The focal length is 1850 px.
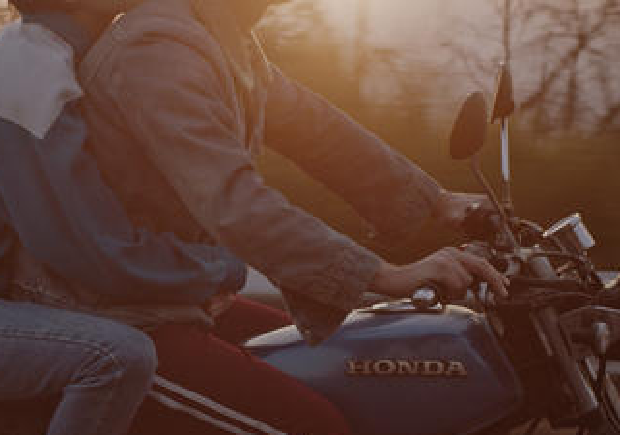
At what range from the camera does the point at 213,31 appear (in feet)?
10.9

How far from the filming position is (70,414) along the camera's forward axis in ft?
10.5

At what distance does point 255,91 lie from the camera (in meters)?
3.50

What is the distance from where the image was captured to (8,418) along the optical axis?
3395 millimetres

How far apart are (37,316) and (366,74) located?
3.35m

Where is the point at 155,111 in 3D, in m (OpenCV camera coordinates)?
(-0.27, -0.18, 3.19)

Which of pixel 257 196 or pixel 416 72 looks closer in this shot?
pixel 257 196

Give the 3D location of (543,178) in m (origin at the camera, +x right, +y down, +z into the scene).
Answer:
(0.74, -0.12, 5.92)

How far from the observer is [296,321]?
3.36m

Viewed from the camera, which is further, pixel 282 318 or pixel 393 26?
pixel 393 26

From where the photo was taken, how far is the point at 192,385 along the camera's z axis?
3.29m

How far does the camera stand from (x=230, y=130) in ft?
10.6

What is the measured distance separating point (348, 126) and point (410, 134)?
7.86 feet

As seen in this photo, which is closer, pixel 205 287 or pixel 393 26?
pixel 205 287

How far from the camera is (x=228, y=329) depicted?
368 cm

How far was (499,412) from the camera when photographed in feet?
10.9

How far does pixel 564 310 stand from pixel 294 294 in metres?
0.50

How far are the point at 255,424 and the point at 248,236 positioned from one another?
34 centimetres

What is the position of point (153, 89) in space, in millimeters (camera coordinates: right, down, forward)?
(-270, -220, 3199)

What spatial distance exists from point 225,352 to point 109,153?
42cm

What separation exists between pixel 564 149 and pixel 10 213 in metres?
3.13
